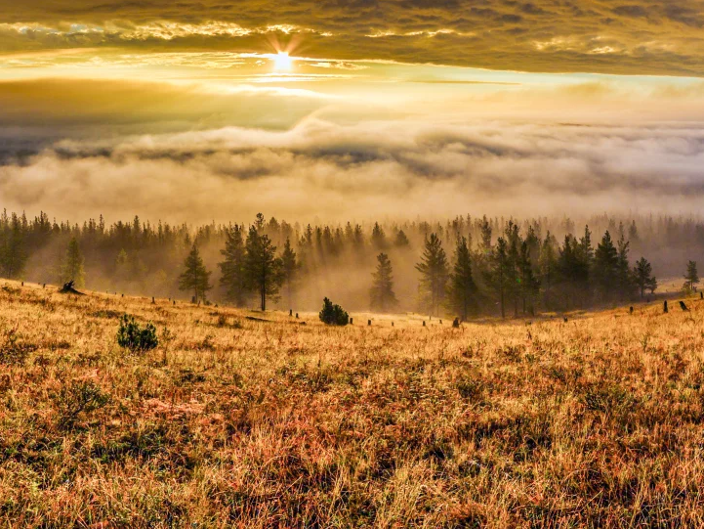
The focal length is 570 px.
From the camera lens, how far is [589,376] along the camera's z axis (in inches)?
403

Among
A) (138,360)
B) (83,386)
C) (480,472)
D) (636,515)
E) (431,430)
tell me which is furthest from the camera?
(138,360)

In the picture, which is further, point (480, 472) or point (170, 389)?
point (170, 389)

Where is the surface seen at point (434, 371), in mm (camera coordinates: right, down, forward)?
(1782, 2256, 11950)

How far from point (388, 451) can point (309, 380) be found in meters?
4.51

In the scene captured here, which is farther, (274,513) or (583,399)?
(583,399)

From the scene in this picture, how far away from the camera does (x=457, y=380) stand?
10.8 meters

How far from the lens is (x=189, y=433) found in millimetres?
8319

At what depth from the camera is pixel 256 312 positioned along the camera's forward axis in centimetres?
5188

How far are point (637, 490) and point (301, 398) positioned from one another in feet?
19.4

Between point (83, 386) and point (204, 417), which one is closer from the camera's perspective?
point (204, 417)

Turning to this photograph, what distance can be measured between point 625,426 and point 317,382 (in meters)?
5.92

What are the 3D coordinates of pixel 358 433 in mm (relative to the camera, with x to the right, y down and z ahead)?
(128, 2299, 7805)

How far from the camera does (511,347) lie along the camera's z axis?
14812 millimetres

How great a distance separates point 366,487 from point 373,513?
0.52 metres

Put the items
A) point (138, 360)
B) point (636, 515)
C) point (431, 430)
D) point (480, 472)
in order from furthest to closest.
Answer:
point (138, 360) → point (431, 430) → point (480, 472) → point (636, 515)

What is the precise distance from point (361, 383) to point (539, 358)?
455 centimetres

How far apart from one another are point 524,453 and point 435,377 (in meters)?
4.49

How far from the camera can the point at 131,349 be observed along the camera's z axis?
16029 millimetres

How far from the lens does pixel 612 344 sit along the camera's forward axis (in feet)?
45.1

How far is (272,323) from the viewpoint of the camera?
37519mm

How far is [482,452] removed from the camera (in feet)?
22.4

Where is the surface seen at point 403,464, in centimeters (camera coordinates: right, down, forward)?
(63, 232, 658)
